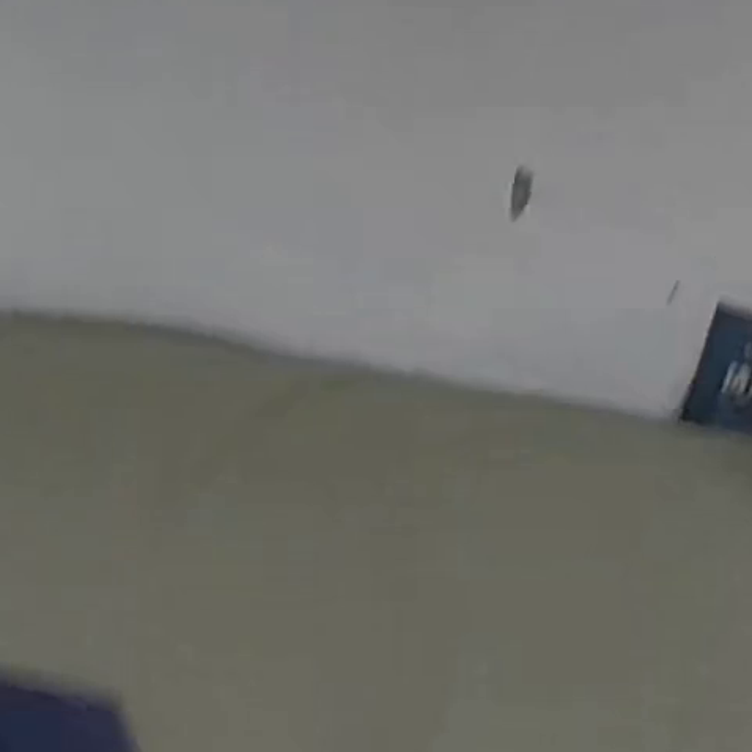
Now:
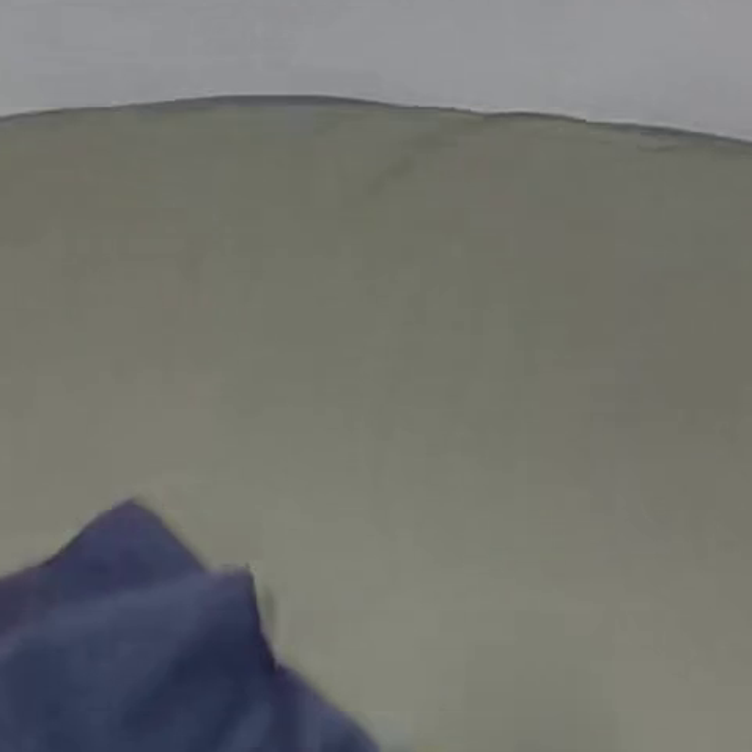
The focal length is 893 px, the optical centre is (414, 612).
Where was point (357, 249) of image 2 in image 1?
[151, 561]
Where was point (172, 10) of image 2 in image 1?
[31, 208]
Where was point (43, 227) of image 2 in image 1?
out of view
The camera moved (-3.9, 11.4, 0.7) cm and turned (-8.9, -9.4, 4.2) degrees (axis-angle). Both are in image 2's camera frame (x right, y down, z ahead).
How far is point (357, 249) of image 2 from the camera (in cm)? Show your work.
Match in image 1: (151, 561)
Lens distortion: too large to triangulate
Estimated depth ≈ 49.5 cm
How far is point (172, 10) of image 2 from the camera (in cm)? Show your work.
Match in image 1: (31, 208)
Lens distortion: too large to triangulate
Estimated depth ≈ 74.7 cm
